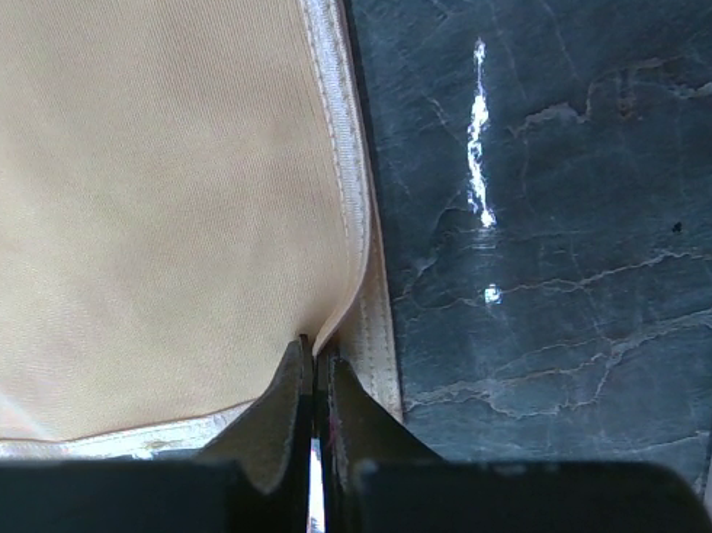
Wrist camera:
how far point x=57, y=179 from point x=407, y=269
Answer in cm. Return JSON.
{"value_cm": 8.7}

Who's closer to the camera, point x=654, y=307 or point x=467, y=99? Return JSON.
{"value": "point x=467, y=99"}

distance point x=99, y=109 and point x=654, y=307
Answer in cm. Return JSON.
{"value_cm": 13.7}

